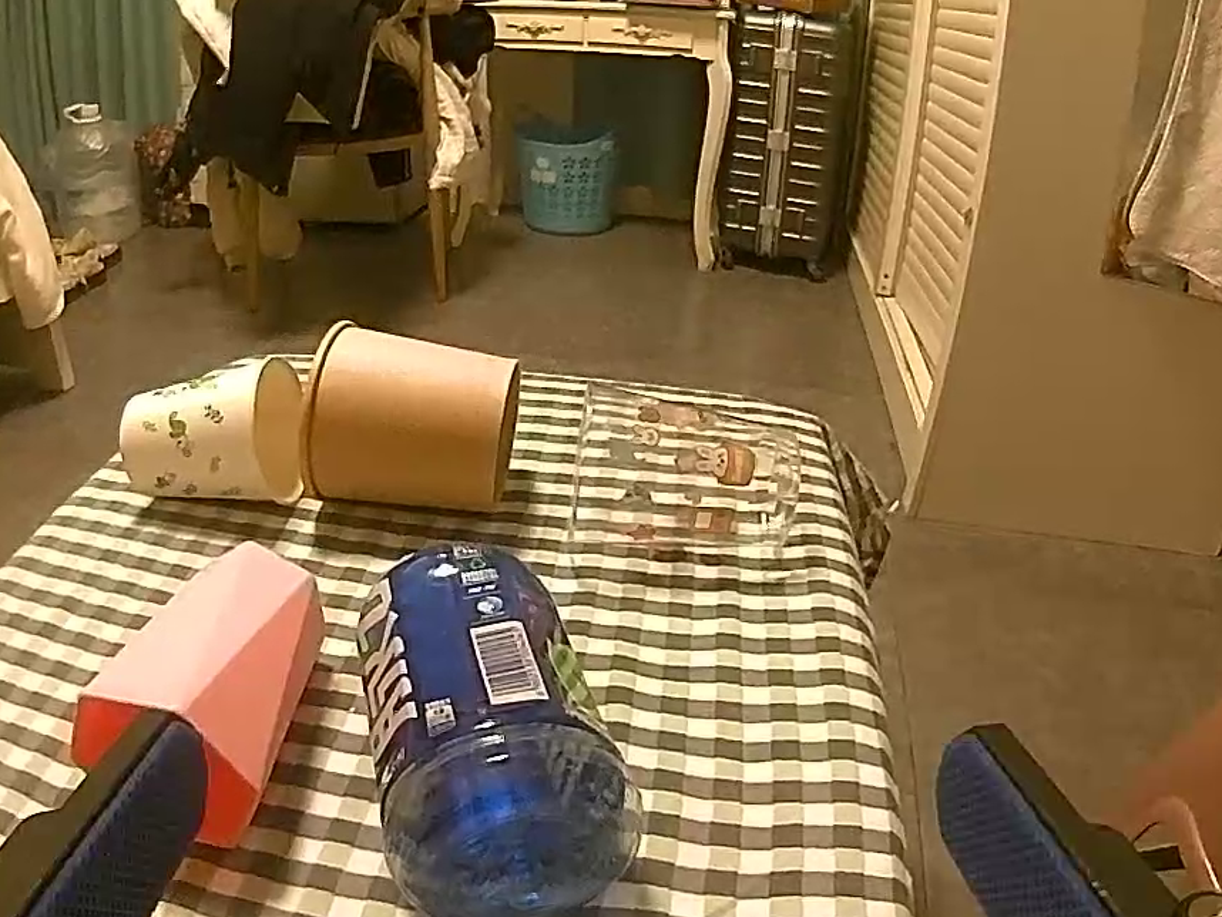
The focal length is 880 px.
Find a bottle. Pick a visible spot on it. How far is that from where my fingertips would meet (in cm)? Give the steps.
Where the fingertips would meet: at (583, 712), depth: about 12.9 cm
Bottle: at (509, 808), depth: about 21.2 cm
Forward = object depth - fingertip depth = 21.2 - 12.9 = 8.3 cm
Right of the fingertips: about -1.8 cm
Down from the fingertips: about 4.9 cm
Total distance = sqrt(forward^2 + right^2 + down^2) = sqrt(8.3^2 + (-1.8)^2 + 4.9^2) = 9.8 cm
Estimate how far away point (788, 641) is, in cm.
34.1
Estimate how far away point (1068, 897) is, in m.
0.072
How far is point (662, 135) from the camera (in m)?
2.471
